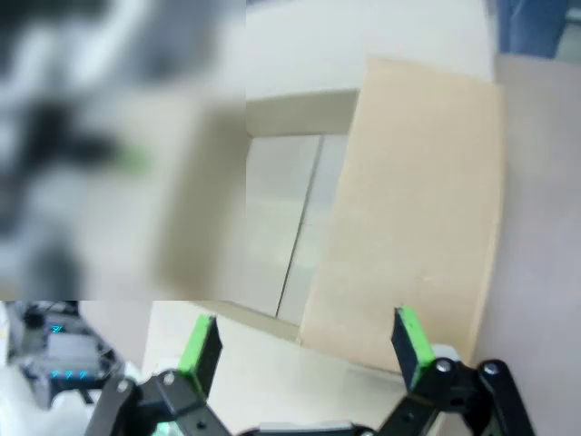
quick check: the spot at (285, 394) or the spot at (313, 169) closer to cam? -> The spot at (285, 394) is nearer.
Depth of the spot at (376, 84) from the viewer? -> About 25 centimeters.
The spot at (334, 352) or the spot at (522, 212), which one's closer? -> Pretty sure it's the spot at (334, 352).
